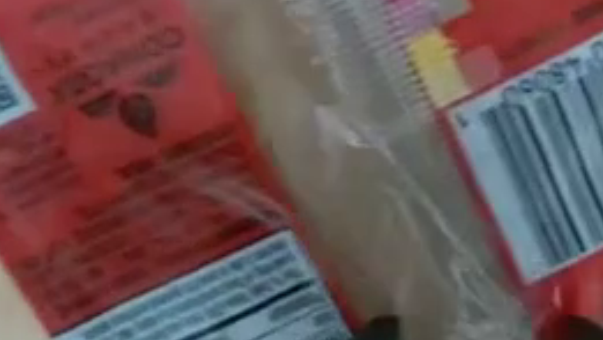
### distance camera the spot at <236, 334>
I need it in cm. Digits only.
9.9

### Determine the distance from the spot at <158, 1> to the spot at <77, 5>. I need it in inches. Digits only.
0.4

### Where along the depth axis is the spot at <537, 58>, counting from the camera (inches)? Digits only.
3.6

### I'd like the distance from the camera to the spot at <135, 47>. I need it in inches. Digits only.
3.7

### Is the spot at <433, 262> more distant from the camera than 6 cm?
Yes.

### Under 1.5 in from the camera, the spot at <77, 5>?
No.

